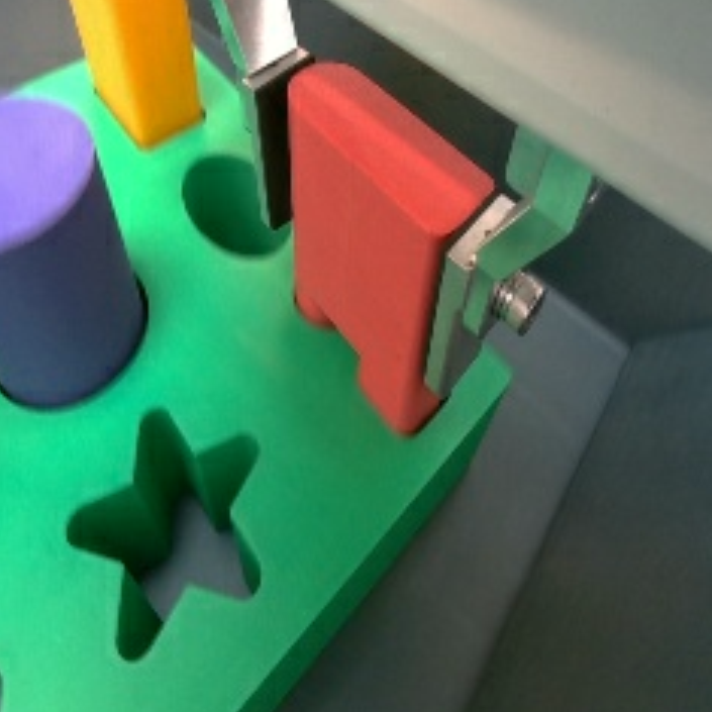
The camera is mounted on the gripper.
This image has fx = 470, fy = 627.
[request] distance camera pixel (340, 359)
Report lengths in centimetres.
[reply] 16.7 cm.
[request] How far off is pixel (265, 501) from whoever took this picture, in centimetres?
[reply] 14.1 cm.
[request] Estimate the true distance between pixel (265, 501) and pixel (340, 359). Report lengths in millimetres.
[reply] 47 mm.
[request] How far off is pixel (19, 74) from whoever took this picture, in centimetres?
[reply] 30.5 cm.
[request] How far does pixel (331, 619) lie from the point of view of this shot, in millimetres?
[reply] 149 mm.
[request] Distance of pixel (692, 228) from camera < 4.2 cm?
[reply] No.
